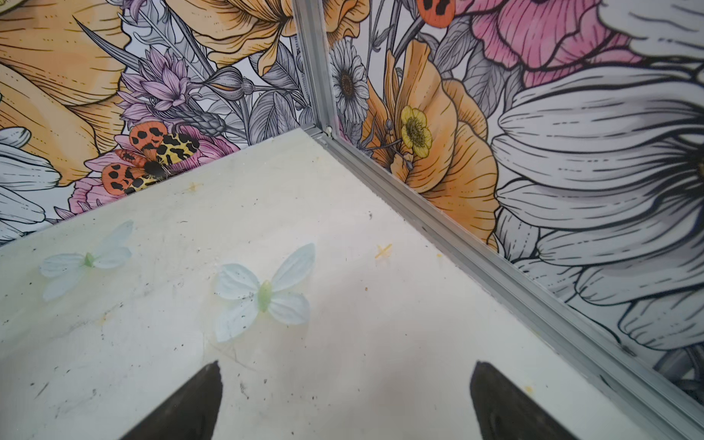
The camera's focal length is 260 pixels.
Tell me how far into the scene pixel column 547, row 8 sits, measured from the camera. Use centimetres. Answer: 18.3 centimetres
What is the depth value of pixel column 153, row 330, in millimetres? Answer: 227 millimetres
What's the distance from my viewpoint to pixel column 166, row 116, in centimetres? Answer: 39.9 centimetres
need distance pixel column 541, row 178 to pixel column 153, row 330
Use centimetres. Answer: 37.1 centimetres
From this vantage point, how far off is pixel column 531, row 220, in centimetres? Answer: 25.1 centimetres
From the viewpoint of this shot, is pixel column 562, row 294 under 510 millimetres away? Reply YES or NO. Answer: YES
